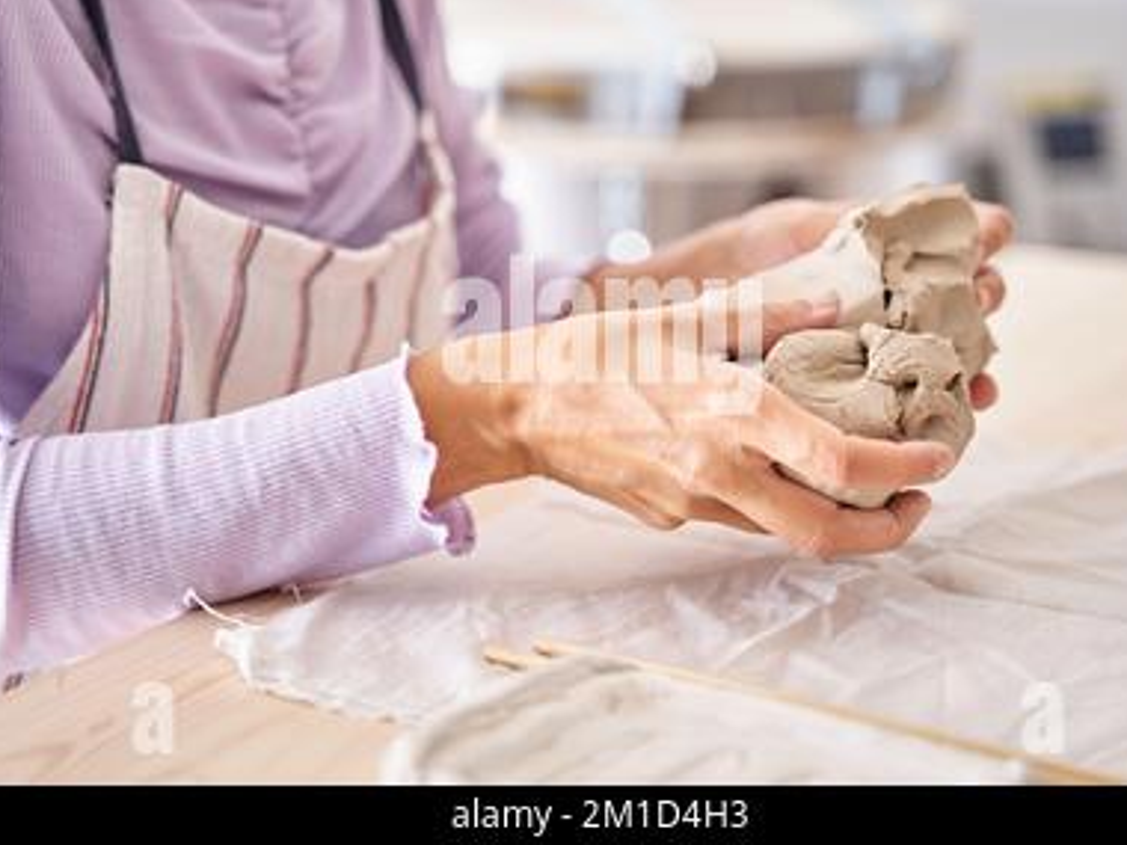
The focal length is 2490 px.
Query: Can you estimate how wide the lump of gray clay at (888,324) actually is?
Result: 8.3 centimetres.
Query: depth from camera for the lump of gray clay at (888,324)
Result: 88.8 centimetres.
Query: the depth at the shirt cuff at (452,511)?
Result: 85.5 centimetres.
